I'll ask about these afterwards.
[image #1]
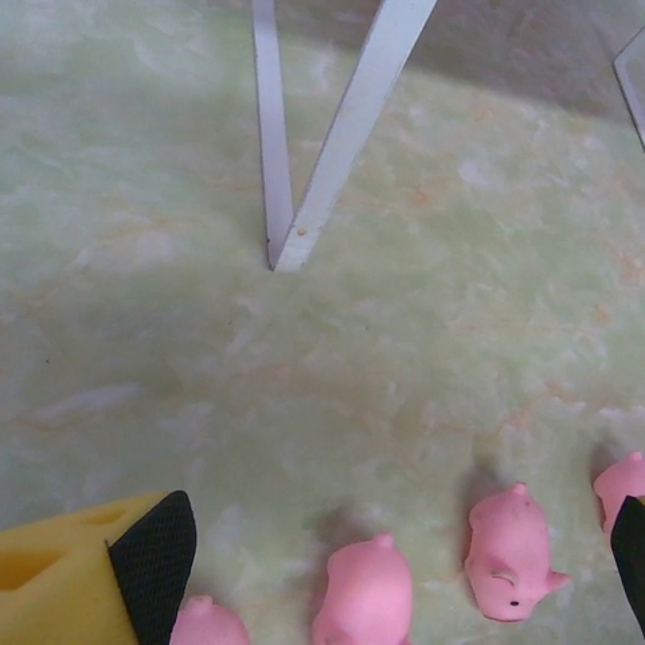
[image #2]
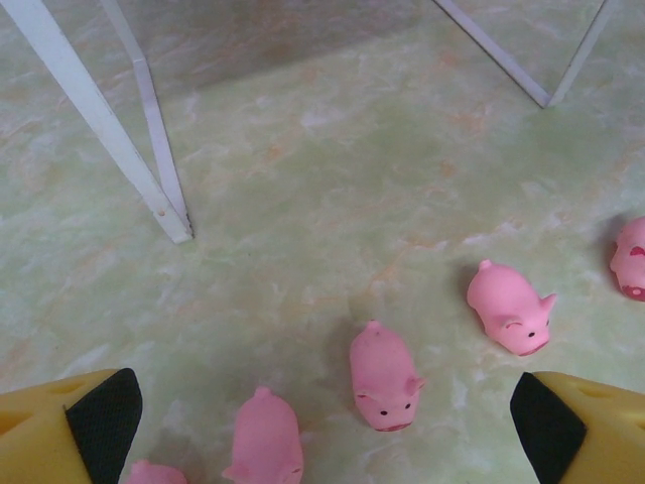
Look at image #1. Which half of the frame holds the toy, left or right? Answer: right
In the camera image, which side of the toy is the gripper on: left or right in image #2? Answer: left
